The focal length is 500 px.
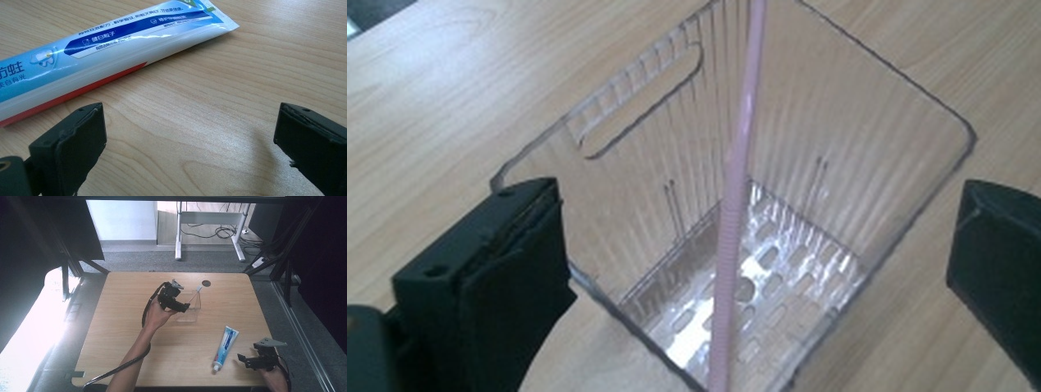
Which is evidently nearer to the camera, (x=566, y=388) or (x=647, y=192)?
(x=647, y=192)

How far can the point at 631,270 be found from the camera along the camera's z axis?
0.730ft

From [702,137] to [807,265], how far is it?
0.269 feet

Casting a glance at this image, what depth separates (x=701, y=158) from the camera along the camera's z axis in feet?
0.695

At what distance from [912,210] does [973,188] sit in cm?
7.6

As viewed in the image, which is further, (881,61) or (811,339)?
(811,339)

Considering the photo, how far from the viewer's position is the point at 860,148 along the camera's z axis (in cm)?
18.3

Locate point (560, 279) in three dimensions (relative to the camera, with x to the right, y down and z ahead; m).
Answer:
(-0.027, 0.017, 0.102)

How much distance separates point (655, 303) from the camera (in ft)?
0.749

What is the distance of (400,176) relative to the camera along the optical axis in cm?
27.5

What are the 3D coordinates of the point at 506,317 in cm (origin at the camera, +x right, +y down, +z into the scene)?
(-3.0, 1.9, 8.1)

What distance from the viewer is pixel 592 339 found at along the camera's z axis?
225 mm

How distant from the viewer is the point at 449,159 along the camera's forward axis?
10.97 inches

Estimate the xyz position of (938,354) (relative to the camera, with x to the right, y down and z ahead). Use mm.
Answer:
(108, 70, 212)

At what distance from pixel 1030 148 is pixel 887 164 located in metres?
0.142

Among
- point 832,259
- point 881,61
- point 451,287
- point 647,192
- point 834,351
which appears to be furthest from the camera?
point 832,259

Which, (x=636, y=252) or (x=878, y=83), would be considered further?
(x=636, y=252)

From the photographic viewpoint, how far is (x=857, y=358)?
0.213m

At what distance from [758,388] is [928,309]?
0.087 m

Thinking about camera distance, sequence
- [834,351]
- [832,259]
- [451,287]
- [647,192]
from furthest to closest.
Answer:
[832,259] > [834,351] > [647,192] > [451,287]

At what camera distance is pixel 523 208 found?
0.295ft

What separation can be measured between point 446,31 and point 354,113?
0.074 metres

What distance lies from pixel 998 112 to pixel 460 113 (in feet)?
0.999
